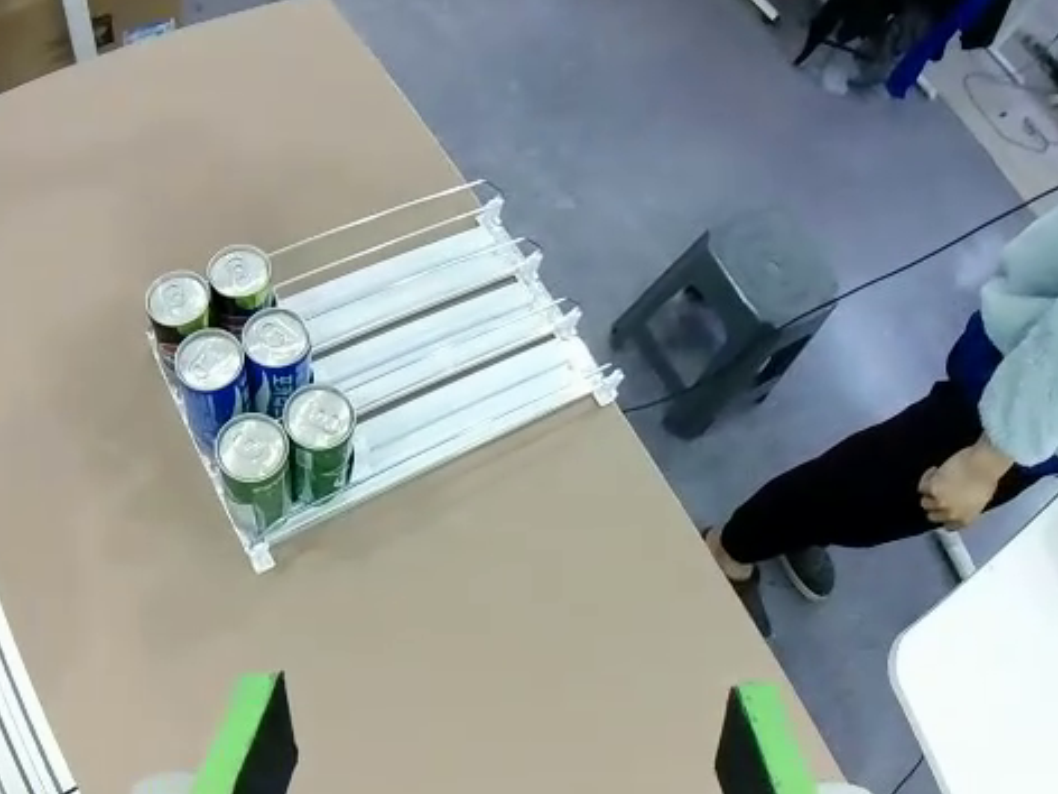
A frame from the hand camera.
Side to side, the width of the green can at x=252, y=447 is about 0.046 m.
In camera coordinates, the green can at x=252, y=447 has a depth of 0.547 m.
